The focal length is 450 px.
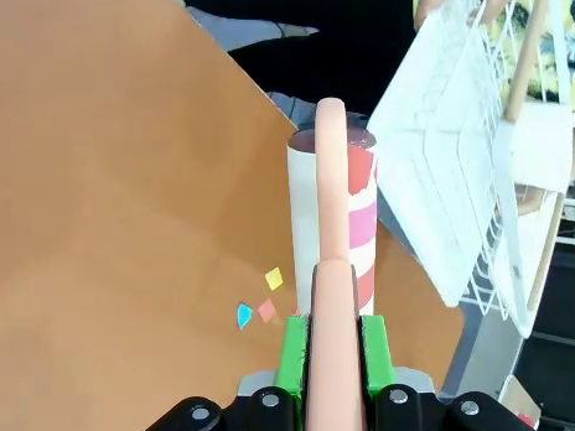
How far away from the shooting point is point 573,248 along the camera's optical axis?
4330 millimetres

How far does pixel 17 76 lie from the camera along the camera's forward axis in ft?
1.08

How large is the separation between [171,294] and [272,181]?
18.2 cm

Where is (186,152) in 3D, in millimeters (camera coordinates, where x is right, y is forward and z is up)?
(-106, 459, 65)

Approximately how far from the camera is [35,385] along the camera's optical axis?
14.04 inches

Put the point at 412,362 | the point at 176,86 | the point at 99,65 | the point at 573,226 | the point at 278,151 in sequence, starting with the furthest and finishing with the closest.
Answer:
the point at 573,226
the point at 412,362
the point at 278,151
the point at 176,86
the point at 99,65

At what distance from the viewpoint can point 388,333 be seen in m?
0.76

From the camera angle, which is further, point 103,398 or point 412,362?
point 412,362

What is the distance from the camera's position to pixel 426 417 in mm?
100

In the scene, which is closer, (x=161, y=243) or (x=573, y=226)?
(x=161, y=243)

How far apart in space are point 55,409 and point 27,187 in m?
0.21

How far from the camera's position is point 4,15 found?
30.8cm

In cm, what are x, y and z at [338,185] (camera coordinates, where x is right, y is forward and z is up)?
(1.8, 15.5, 1.1)

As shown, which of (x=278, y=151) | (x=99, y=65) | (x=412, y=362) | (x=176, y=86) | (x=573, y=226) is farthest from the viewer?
(x=573, y=226)

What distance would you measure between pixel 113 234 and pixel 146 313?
90mm

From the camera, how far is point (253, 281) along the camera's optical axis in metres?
0.54

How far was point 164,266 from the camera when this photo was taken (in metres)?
0.45

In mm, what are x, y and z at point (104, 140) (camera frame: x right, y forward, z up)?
(-172, 395, 70)

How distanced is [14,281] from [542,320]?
198.28 inches

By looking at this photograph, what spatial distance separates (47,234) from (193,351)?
0.21 m

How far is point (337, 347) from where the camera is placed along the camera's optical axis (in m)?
0.12

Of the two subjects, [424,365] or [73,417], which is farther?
[424,365]

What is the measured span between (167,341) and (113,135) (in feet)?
0.72
